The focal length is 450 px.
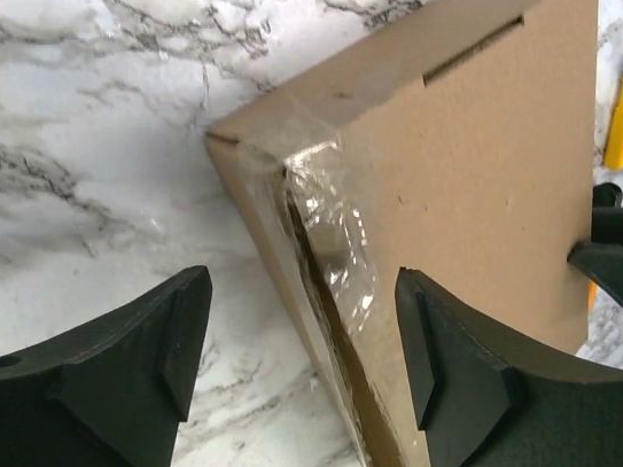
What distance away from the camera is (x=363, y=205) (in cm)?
15.9

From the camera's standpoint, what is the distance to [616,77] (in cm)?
36.3

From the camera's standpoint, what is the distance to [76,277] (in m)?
0.17

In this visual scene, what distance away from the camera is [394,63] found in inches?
6.77

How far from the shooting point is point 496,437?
0.07 meters

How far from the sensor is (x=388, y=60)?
6.96 inches

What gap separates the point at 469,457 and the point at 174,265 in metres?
0.14

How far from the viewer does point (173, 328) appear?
0.11m

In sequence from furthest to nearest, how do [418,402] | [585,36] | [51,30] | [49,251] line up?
[585,36] > [49,251] > [51,30] > [418,402]

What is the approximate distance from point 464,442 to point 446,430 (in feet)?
0.04

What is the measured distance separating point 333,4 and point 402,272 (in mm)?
125

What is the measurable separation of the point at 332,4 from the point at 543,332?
0.23 metres

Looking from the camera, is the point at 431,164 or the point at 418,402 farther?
the point at 431,164

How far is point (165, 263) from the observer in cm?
18.7

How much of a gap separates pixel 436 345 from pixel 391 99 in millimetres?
87

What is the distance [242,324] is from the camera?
0.723 ft

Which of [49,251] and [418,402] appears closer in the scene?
[418,402]

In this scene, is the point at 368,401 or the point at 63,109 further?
the point at 368,401

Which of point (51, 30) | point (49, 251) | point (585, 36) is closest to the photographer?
point (51, 30)

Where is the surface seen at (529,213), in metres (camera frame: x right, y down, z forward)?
(0.111, -0.010, 0.226)

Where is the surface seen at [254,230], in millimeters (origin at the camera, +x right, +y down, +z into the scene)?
(-25, -2, 199)

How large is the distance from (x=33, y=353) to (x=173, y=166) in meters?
0.11

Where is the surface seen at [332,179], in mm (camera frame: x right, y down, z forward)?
(7, -18, 147)
